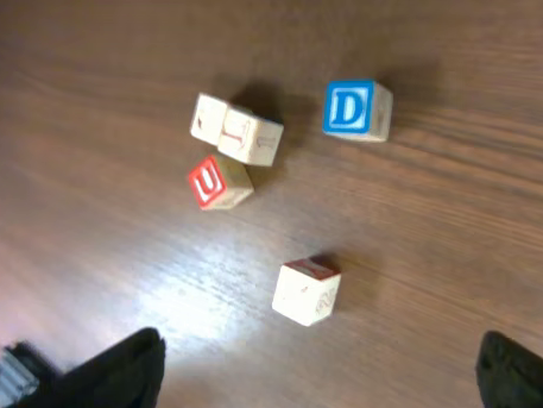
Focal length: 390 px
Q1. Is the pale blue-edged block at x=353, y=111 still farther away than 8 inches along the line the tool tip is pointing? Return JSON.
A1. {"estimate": false}

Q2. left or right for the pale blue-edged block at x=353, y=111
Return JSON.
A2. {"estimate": "right"}

